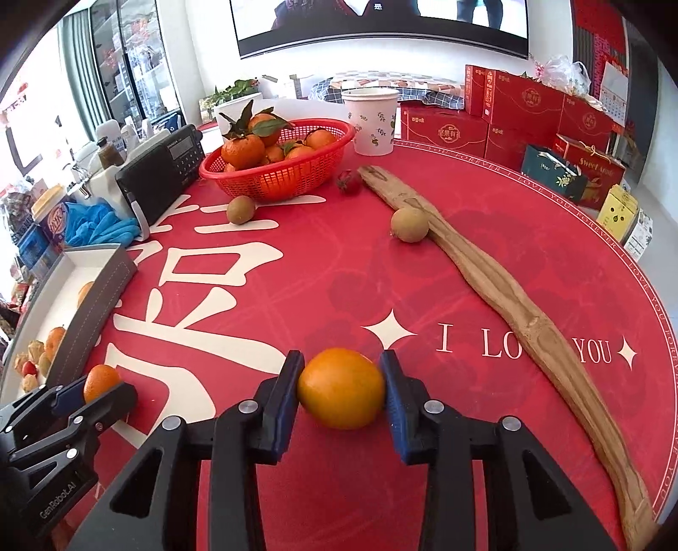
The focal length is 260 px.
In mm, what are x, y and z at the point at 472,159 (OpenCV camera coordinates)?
(175, -176, 288)

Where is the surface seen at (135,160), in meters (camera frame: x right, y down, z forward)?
(-0.254, -0.160, 0.216)

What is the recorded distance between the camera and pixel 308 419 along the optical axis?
0.12 meters

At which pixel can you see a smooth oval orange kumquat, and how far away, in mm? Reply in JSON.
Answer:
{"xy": [340, 388], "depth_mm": 91}

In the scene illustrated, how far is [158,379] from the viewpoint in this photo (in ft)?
0.44

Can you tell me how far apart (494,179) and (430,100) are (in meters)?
1.23

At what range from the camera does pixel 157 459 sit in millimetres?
49

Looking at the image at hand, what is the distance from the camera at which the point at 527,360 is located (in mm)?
119

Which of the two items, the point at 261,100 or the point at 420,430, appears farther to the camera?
the point at 261,100

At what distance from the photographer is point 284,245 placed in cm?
20.1

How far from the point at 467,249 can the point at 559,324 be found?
85 mm

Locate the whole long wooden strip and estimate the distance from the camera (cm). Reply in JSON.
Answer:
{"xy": [500, 292], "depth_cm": 14.1}

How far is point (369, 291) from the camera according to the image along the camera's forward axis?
163 millimetres

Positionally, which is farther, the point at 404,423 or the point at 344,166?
the point at 344,166

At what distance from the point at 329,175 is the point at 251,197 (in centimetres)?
8.0

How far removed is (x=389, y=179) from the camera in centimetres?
23.7

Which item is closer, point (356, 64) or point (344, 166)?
point (344, 166)

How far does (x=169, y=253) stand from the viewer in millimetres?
219

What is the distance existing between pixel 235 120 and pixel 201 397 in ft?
1.13
